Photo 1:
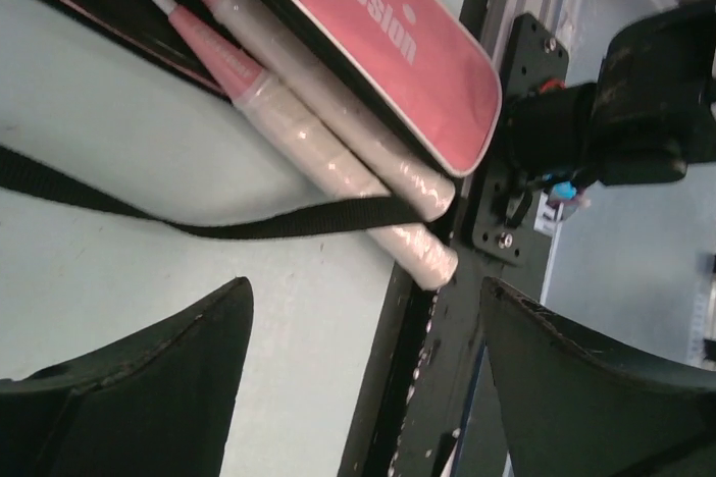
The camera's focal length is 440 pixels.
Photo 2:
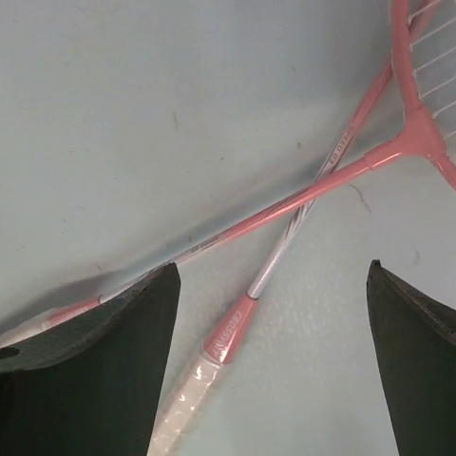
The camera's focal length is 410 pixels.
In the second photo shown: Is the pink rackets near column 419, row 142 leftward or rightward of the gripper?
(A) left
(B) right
B

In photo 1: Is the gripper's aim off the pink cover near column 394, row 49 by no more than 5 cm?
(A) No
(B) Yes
B

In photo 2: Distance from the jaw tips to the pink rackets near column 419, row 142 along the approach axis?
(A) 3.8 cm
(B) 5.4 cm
B

